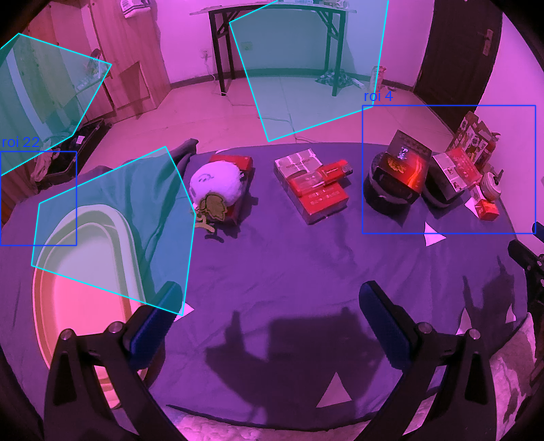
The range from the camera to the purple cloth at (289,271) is 8.3 in.
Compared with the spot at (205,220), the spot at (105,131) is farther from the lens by 37.3 in.
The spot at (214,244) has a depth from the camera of 9.0 in.
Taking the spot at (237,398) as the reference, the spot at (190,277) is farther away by 2.3 in.
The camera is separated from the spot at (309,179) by 8.9 in.
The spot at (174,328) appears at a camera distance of 7.3 in.
